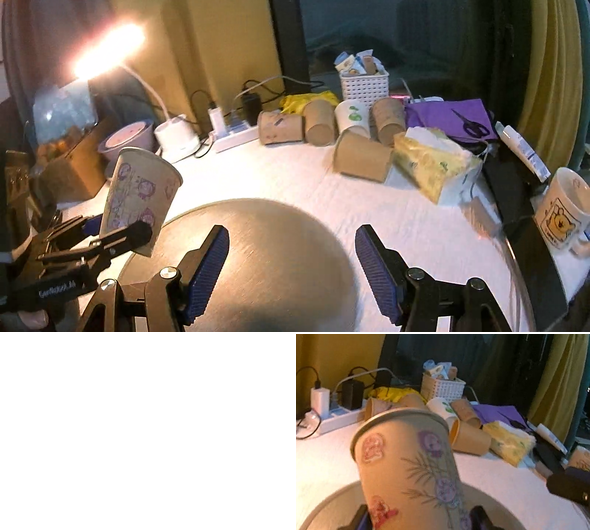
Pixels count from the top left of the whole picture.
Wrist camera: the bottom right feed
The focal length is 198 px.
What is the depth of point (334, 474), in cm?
29.1
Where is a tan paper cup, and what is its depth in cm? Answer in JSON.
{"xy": [411, 491], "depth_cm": 9.8}
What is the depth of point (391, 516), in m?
0.097
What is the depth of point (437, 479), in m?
0.103
